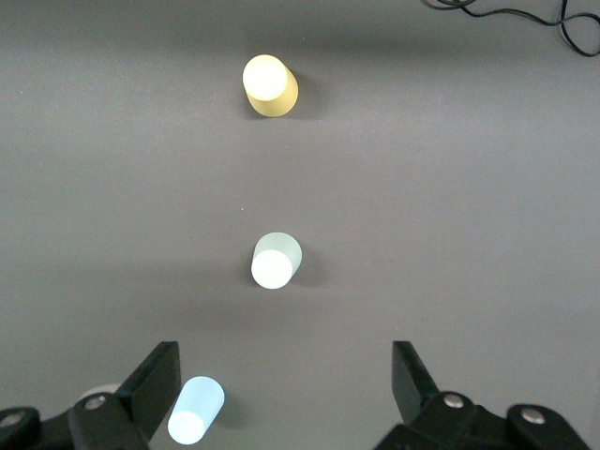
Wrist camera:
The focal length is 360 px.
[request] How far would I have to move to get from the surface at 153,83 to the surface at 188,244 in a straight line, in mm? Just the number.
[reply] 254
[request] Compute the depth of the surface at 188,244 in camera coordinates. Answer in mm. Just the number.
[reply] 590
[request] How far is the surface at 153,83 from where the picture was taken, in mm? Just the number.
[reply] 551
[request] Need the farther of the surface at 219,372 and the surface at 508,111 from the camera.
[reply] surface at 219,372
